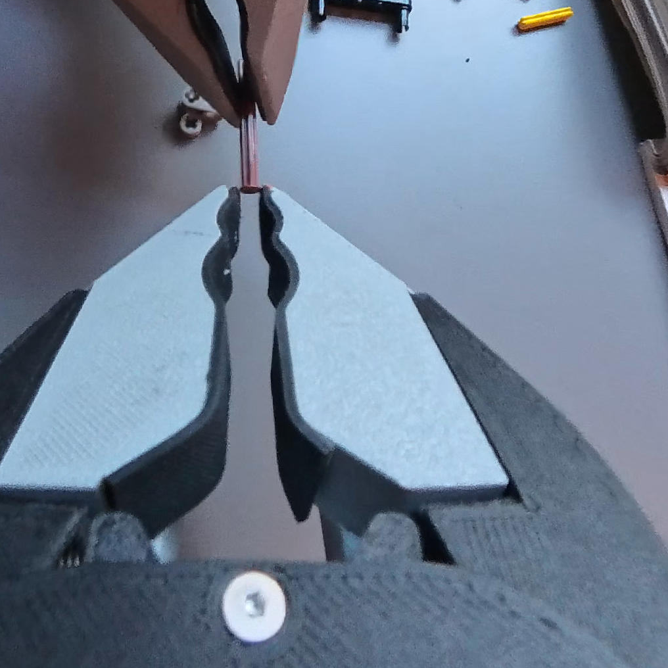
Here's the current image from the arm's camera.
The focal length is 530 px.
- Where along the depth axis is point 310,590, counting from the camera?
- 56 millimetres.
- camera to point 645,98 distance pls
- 222 millimetres.
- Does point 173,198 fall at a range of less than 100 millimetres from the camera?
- No.
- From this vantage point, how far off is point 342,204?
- 184 millimetres.
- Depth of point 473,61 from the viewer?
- 201 millimetres.
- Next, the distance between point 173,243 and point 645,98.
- 212 millimetres.
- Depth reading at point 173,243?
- 103 millimetres.
